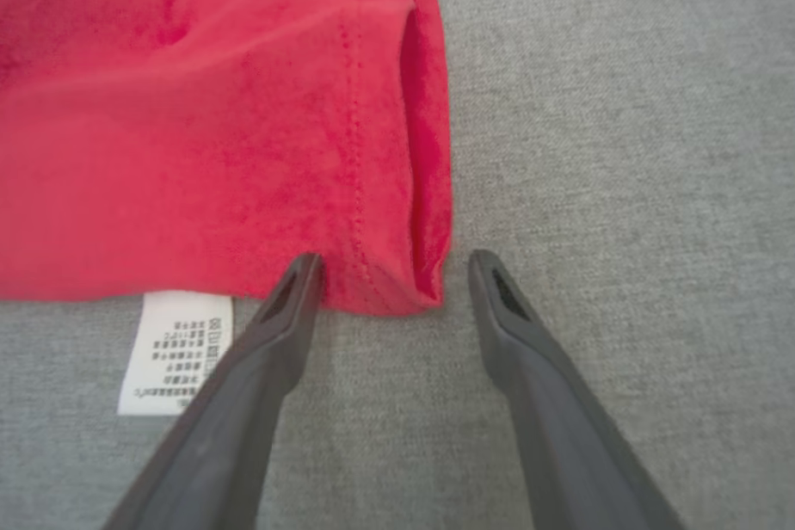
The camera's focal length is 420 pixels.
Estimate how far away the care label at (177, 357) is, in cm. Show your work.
Physical size ≈ 3.2 cm
Opposite edges: (163, 414), (194, 293)
Size in pixels = √((194 − 163)² + (414 − 293)²) = 125 px
Depth = focal length × physical size ÷ size in pixels = 420 × 3.2 ÷ 125 = 10.8 cm
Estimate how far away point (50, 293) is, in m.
0.12
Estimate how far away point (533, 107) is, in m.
0.11
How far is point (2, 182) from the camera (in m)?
0.12
